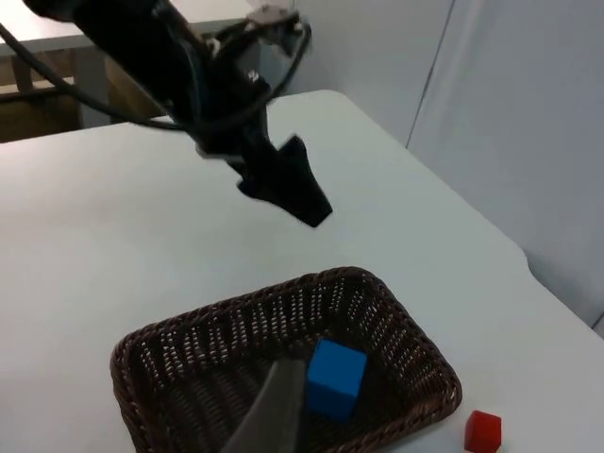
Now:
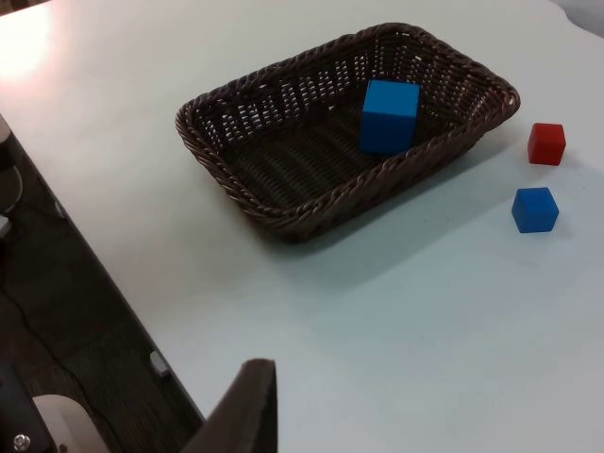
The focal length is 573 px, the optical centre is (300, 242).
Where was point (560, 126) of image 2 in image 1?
[498, 420]
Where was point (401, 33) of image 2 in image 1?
[361, 281]
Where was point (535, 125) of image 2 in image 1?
[475, 412]
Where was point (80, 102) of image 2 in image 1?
[27, 279]
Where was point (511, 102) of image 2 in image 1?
[452, 396]
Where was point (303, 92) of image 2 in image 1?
[254, 326]
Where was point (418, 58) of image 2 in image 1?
[374, 308]
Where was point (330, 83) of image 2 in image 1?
[283, 318]
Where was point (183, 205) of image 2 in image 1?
[100, 441]
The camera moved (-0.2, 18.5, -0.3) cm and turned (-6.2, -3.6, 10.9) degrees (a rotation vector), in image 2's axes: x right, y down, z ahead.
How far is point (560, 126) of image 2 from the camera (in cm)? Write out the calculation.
In image 1: (498, 420)
Lens distortion: small
With the camera's turn undone = (498, 420) rotated by (6.2, 3.6, -10.9) degrees = (558, 314)
Parallax in y = 314 − 126 = 188 px
Pixels from centre = 314 − 242 = 72 px
Depth = (focal length × move down − pixels from centre × move ahead) / parallax = (573 × 18.5 − 72 × (-0.3)) / 188 = (10600.5 − (-21.6)) / 188 = 10622.1 / 188 = 56.5 cm
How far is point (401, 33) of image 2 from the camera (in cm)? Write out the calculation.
In image 1: (361, 281)
Lens distortion: small
With the camera's turn undone = (361, 281) rotated by (6.2, 3.6, -10.9) degrees = (398, 204)
Parallax in y = 204 − 33 = 171 px
Pixels from centre = 204 − 242 = -38 px
Depth = (focal length × move down − pixels from centre × move ahead) / parallax = (573 × 18.5 − (-38) × (-0.3)) / 171 = (10600.5 − 11.4) / 171 = 10589.1 / 171 = 61.9 cm
